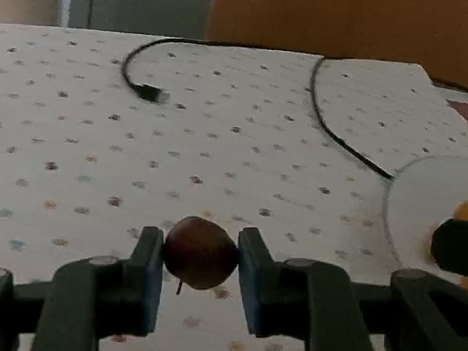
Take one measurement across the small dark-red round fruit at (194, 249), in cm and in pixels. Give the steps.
Actual size ≈ 2.2 cm
Opposite edges: (172, 227), (225, 280)
Apparent size = √((225 - 172)² + (280 - 227)²) = 75 px
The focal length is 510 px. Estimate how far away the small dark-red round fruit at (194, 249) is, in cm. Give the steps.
Depth = focal length × actual size / apparent size = 510 × 2.2 / 75 = 15.0 cm
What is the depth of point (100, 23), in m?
1.733
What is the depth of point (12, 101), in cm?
35.3
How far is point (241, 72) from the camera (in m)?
0.473
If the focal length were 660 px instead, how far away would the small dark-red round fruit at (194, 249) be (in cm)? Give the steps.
Depth = focal length × actual size / apparent size = 660 × 2.2 / 75 = 19.4 cm
